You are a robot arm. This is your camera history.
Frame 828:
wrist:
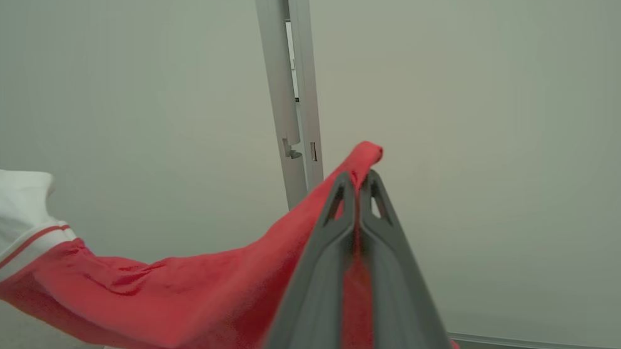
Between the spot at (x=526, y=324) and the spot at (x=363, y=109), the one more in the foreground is the spot at (x=363, y=109).
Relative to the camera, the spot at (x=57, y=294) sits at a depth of 0.24 m.
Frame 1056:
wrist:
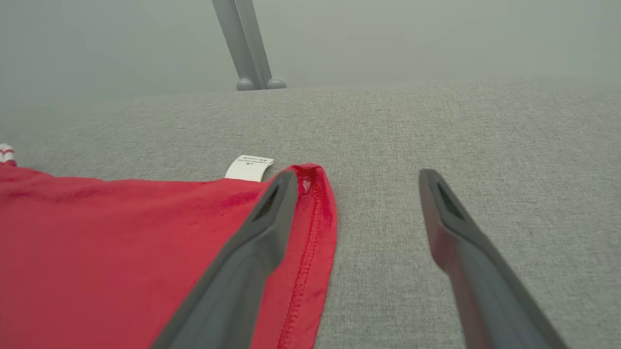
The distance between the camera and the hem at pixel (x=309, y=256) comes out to 0.17 m.
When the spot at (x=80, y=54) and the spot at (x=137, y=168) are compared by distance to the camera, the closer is the spot at (x=137, y=168).
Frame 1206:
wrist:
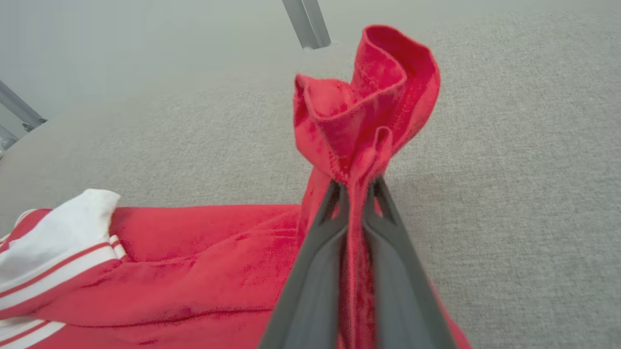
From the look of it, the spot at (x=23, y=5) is 0.79 m from the camera.
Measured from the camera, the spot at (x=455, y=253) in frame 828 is 0.53 m away.
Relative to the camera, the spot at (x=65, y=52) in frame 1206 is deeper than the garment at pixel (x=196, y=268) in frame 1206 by 0.68 m.
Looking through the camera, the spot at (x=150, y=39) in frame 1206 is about 0.79 m away.
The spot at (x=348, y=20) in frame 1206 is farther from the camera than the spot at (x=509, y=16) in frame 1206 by 0.34 m.
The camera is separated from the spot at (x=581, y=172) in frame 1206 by 0.16 m.
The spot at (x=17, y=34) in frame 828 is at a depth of 0.58 m.
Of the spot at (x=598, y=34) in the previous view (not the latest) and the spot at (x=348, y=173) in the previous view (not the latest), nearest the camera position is the spot at (x=348, y=173) in the previous view (not the latest).
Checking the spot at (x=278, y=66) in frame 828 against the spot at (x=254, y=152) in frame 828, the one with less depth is the spot at (x=278, y=66) in frame 828.
